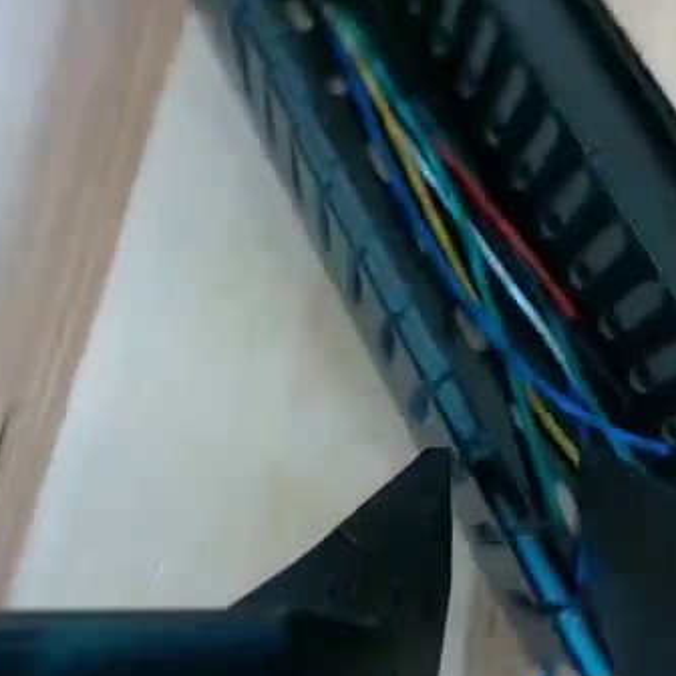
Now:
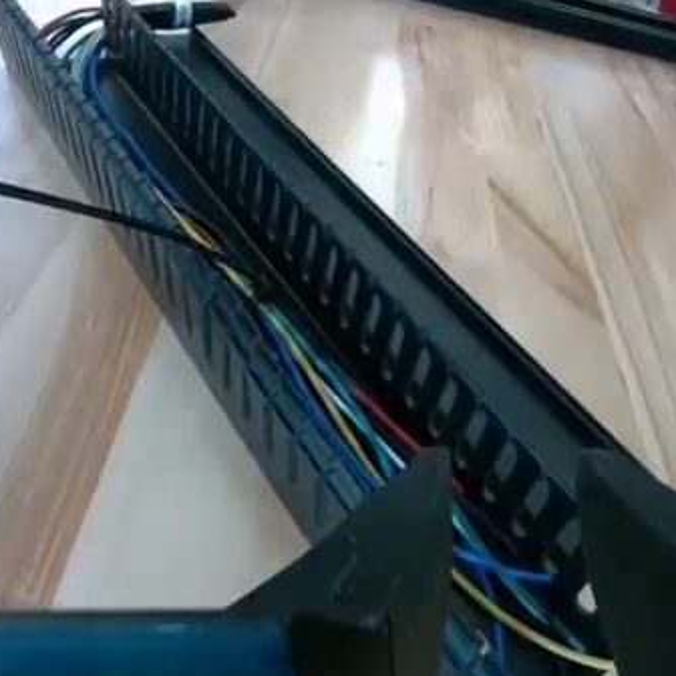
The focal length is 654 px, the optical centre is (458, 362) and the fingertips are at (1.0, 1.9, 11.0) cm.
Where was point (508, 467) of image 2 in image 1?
[638, 311]
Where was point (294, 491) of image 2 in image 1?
[356, 314]
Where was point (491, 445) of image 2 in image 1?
[624, 280]
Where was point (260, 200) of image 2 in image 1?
out of view
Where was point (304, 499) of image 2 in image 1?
[368, 329]
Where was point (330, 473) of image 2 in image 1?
[401, 318]
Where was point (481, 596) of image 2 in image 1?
[574, 451]
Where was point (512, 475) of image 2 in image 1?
[642, 323]
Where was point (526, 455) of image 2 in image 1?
[673, 308]
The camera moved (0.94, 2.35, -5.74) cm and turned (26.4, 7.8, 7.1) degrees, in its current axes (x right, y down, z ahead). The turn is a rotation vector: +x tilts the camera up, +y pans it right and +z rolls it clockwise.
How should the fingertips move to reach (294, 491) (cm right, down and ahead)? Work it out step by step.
Match in image 1: (356, 314)
Lens distortion: small
With the camera's turn undone = (356, 314) rotated by (-26.4, -7.8, -7.1) degrees = (263, 654)
Disparity in y = 654 - 491 = 163 px
Pixels from centre = 654 - 362 = 292 px
Depth = (focal length * move down - pixels from centre * move ahead) / disparity = (654 * 2.35 - 292 * (-5.74)) / 163 = (1536.9 - (-1676.08)) / 163 = 3212.98 / 163 = 19.7 cm
Right of the camera = (x - centre x) * depth / focal length = (294 - 458) * 19.7 / 654 = -4.9 cm
Down from the camera = (y - centre y) * depth / focal length = (491 - 362) * 19.7 / 654 = 3.9 cm
From the fingertips = (right, down, depth) - fingertips = (-4.9, 3.9, 19.7) - (1.0, 1.9, 11.0) = (-5.9, 2.0, 8.7) cm
Between the fingers? no
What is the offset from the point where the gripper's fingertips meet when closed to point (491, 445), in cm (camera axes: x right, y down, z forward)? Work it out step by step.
Match in image 1: (624, 280)
Lens distortion: small
With the camera's turn undone = (624, 280) rotated by (-26.4, -7.8, -7.1) degrees = (543, 573)
Disparity in y = 573 - 445 = 128 px
Pixels from centre = 573 - 362 = 211 px
Depth = (focal length * move down - pixels from centre * move ahead) / disparity = (654 * 2.35 - 211 * (-5.74)) / 128 = (1536.9 - (-1211.14)) / 128 = 2748.04 / 128 = 21.5 cm
Right of the camera = (x - centre x) * depth / focal length = (491 - 458) * 21.5 / 654 = 1.1 cm
Down from the camera = (y - centre y) * depth / focal length = (445 - 362) * 21.5 / 654 = 2.7 cm
From the fingertips = (right, down, depth) - fingertips = (1.1, 2.7, 21.5) - (1.0, 1.9, 11.0) = (0.1, 0.8, 10.5) cm
Between the fingers? no
